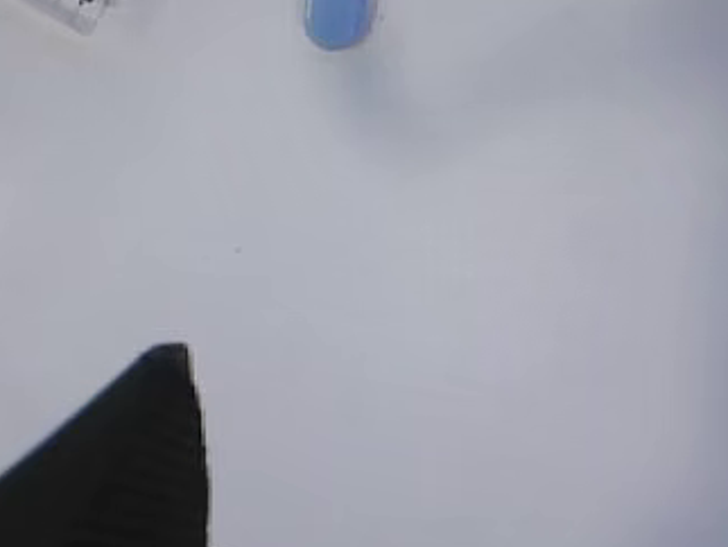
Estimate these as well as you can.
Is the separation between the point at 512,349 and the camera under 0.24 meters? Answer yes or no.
No
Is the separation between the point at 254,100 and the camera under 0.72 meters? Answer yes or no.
Yes
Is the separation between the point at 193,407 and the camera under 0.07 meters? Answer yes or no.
No
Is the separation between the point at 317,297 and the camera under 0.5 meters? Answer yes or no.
Yes
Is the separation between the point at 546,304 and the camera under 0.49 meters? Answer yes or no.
Yes
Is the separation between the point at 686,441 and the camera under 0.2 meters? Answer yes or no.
No
